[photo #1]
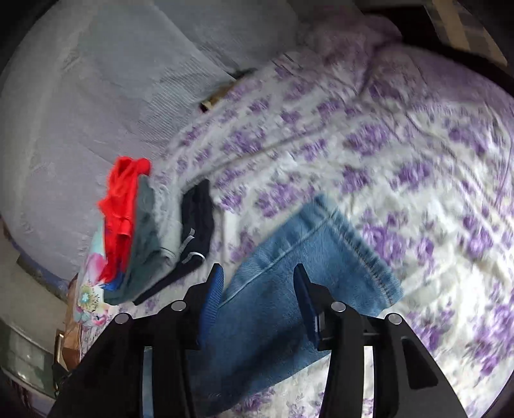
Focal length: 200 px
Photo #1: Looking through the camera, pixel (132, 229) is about 22.6 centimetres away.
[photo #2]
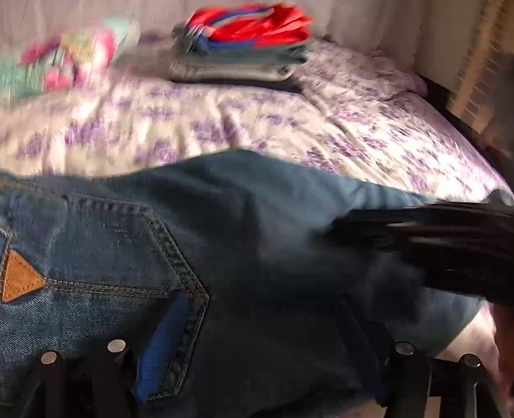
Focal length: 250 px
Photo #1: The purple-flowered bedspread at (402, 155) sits 18.1 centimetres from the camera.
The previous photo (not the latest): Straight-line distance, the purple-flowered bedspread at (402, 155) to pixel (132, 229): 35.3 centimetres.
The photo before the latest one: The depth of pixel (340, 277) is 13.8 centimetres.
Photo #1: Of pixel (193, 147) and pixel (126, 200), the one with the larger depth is pixel (193, 147).
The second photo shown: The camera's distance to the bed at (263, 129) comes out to 29.0 centimetres.
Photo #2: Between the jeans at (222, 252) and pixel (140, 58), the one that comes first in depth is the jeans at (222, 252).
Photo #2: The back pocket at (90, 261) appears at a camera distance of 9.5 centimetres.
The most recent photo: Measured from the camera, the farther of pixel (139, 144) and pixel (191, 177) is pixel (139, 144).
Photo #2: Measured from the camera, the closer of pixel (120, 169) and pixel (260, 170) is pixel (260, 170).
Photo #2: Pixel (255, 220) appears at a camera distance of 13.7 centimetres.
